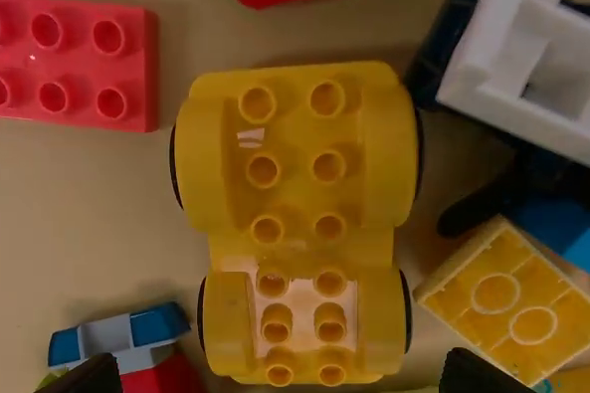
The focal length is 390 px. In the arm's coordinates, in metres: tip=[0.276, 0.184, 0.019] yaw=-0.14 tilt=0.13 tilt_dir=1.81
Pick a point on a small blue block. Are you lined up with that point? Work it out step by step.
Small blue block: at (162, 322)
Where the gripper would land: (285, 324)
Error right in the image ≈ -0.041 m
Error up in the image ≈ -0.009 m
Image right, in the arm's axes = (cos(yaw), sin(yaw)) = (cos(-0.14), sin(-0.14)) = (0.990, -0.140)
Image up, in the arm's axes = (-sin(yaw), cos(yaw)) = (0.140, 0.990)
Move = error right × image right + error up × image up = -0.041 × (0.990, -0.140) + (-0.009) × (0.140, 0.990) = (-0.042, -0.003) m
Goal = tip + move = (0.276, 0.184) + (-0.042, -0.003) = (0.234, 0.181) m
Length of the move = √((-0.042)² + (-0.003)²) = 0.042 m
Lined up (within 0.02 m)? 0.042 ≥ 0.02, so no
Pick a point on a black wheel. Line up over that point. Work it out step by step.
Black wheel: at (173, 160)
Where the gripper would land: (285, 324)
Error right in the image ≈ -0.028 m
Error up in the image ≈ 0.049 m
Image right, in the arm's axes = (cos(yaw), sin(yaw)) = (cos(-0.14), sin(-0.14)) = (0.990, -0.140)
Image up, in the arm's axes = (-sin(yaw), cos(yaw)) = (0.140, 0.990)
Move = error right × image right + error up × image up = -0.028 × (0.990, -0.140) + 0.049 × (0.140, 0.990) = (-0.021, 0.052) m
Goal = tip + move = (0.276, 0.184) + (-0.021, 0.052) = (0.255, 0.236) m
Length of the move = √((-0.021)² + 0.052²) = 0.056 m
Lined up already (within 0.02 m)? 0.056 ≥ 0.02, so no
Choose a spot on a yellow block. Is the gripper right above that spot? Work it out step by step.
Yellow block: at (296, 157)
Where the gripper would land: (285, 324)
Error right in the image ≈ 0.003 m
Error up in the image ≈ 0.049 m
Image right, in the arm's axes = (cos(yaw), sin(yaw)) = (cos(-0.14), sin(-0.14)) = (0.990, -0.140)
Image up, in the arm's axes = (-sin(yaw), cos(yaw)) = (0.140, 0.990)
Move = error right × image right + error up × image up = 0.003 × (0.990, -0.140) + 0.049 × (0.140, 0.990) = (0.010, 0.048) m
Goal = tip + move = (0.276, 0.184) + (0.010, 0.048) = (0.286, 0.232) m
Length of the move = √(0.010² + 0.048²) = 0.049 m
Lined up (within 0.02 m)? 0.049 ≥ 0.02, so no
